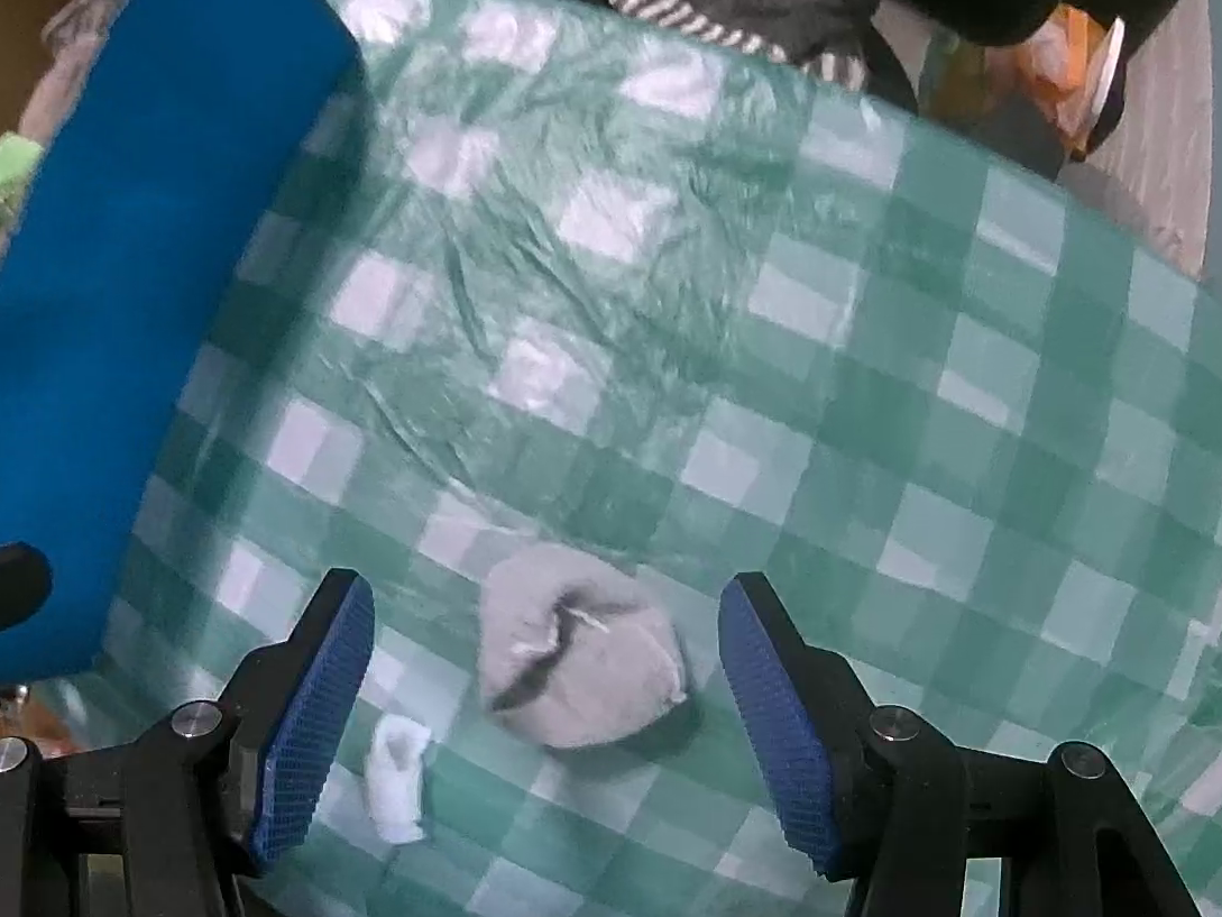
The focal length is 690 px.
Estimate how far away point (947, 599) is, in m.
0.193
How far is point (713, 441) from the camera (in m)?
0.216
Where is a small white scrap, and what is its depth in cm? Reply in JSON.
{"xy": [400, 778], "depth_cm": 20.9}
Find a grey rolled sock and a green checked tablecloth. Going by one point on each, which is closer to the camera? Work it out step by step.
Grey rolled sock: at (581, 649), depth ~ 17.5 cm
Green checked tablecloth: at (798, 315), depth ~ 21.5 cm
Compare the depths: 17.5 < 21.5
Closer: grey rolled sock
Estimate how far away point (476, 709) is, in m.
0.220
